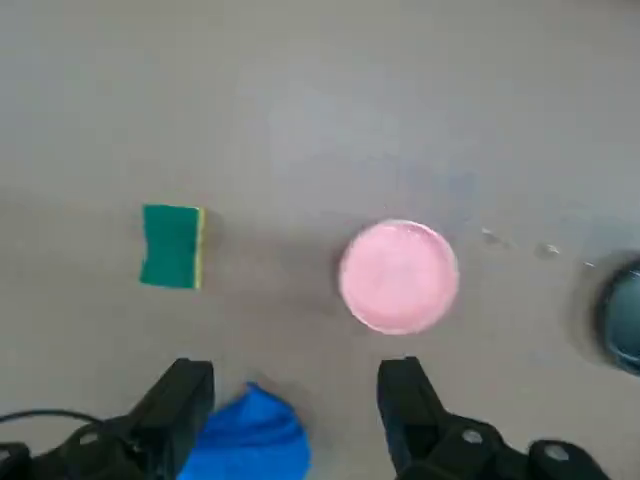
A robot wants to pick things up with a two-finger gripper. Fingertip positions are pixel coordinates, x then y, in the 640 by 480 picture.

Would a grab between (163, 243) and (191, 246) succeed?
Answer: No

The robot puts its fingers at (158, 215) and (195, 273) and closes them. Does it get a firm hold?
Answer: No

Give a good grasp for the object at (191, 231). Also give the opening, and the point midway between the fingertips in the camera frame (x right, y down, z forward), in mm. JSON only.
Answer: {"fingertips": [[142, 241], [212, 248]], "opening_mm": 88, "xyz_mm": [-184, 1, 488]}

